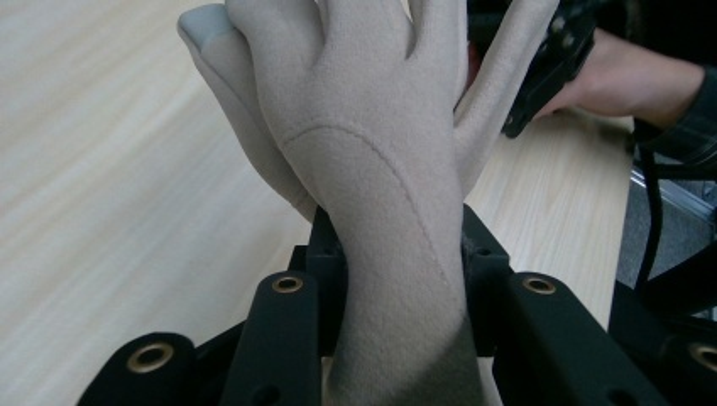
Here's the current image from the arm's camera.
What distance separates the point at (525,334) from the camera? 2.5 inches.
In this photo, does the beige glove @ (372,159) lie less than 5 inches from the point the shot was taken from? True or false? True.
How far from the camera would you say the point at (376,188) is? 3.3 inches.
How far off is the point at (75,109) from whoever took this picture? 9.6 inches.
